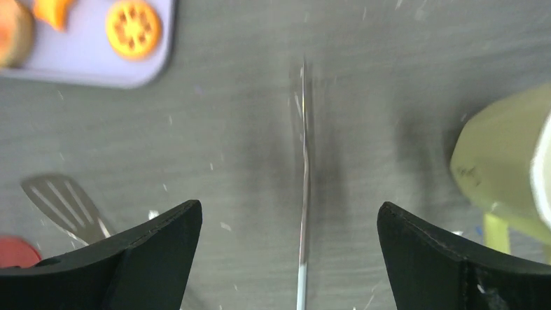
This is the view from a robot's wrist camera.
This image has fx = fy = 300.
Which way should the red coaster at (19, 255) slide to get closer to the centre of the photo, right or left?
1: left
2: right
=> 2
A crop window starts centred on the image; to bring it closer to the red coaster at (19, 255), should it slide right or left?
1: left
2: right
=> 1
